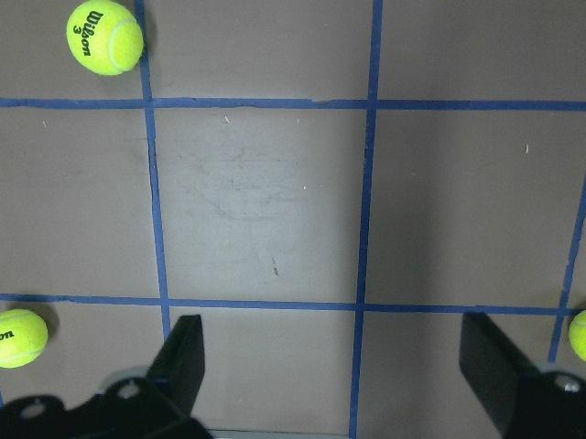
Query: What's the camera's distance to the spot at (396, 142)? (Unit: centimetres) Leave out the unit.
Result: 46.5
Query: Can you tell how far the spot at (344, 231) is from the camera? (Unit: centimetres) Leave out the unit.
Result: 49.8
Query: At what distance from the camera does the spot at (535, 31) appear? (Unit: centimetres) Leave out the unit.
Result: 42.7
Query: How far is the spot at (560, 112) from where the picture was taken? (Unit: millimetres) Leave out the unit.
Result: 449
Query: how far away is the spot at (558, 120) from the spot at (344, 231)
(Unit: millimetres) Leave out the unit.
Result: 256
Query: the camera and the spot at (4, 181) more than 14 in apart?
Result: Yep.
